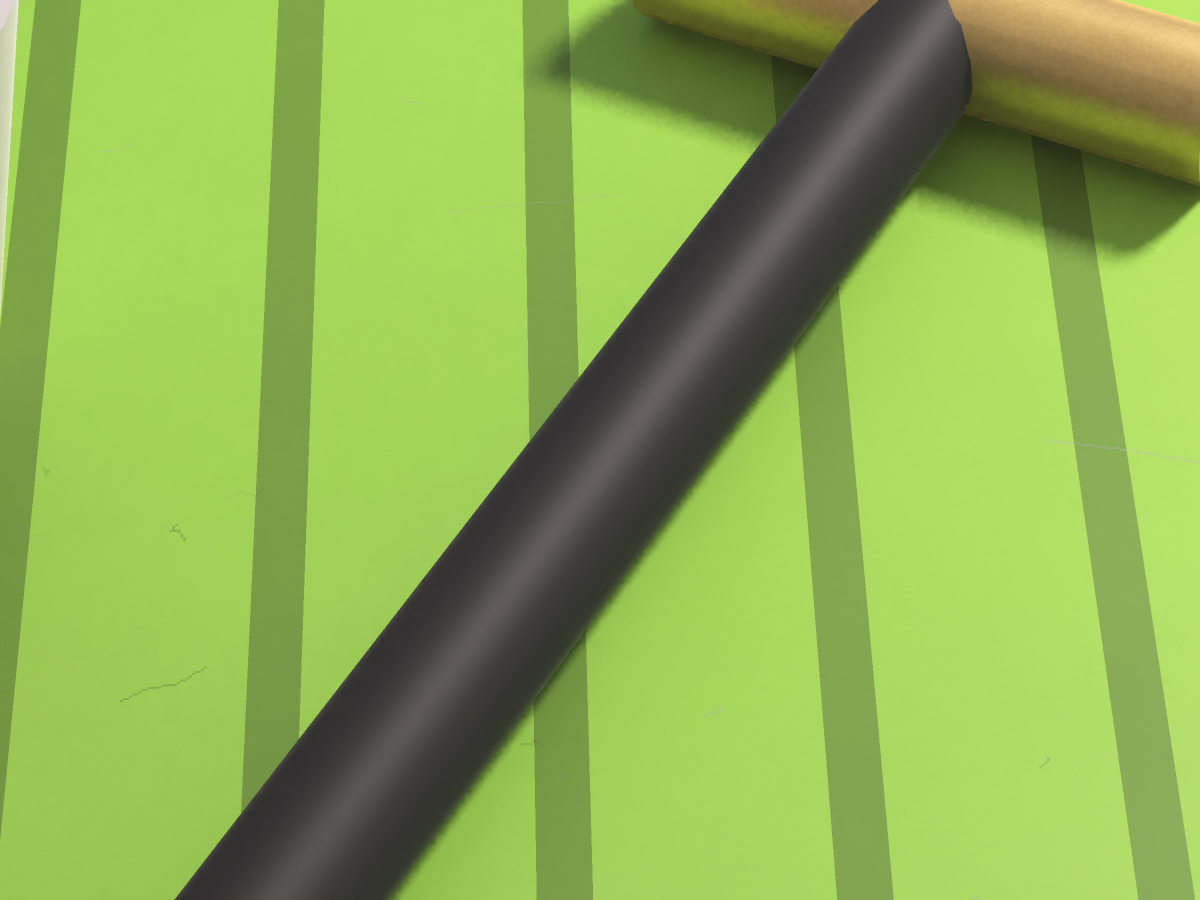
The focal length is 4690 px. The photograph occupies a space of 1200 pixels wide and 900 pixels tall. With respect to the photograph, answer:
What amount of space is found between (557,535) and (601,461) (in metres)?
0.017

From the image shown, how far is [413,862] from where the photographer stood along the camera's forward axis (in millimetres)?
696

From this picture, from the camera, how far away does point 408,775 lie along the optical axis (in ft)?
2.268

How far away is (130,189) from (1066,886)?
0.738 ft

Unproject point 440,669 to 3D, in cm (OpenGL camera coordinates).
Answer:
(-2.4, -3.3, -70.3)

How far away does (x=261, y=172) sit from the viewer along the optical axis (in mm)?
828

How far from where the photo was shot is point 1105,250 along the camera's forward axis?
81.0 centimetres

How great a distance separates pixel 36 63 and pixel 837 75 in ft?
0.493

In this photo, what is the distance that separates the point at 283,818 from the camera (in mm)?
681

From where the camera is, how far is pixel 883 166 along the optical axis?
0.796 metres

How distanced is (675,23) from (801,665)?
160mm

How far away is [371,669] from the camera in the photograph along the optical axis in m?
0.705

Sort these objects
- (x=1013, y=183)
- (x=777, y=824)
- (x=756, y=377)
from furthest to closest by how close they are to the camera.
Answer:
(x=1013, y=183) > (x=756, y=377) > (x=777, y=824)

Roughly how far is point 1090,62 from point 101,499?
0.187 m

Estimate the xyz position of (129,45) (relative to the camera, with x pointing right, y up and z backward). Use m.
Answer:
(-0.086, 0.074, -0.856)

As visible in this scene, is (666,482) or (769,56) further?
(769,56)

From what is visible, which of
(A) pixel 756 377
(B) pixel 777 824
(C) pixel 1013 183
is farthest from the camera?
(C) pixel 1013 183

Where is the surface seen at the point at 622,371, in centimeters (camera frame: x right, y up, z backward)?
(0.4, 1.3, -75.1)

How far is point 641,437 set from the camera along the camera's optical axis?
0.742 metres

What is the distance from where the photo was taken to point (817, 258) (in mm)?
780

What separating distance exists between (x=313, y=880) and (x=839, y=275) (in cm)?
16.7

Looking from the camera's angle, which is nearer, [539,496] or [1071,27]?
[539,496]

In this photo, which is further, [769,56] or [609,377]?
[769,56]
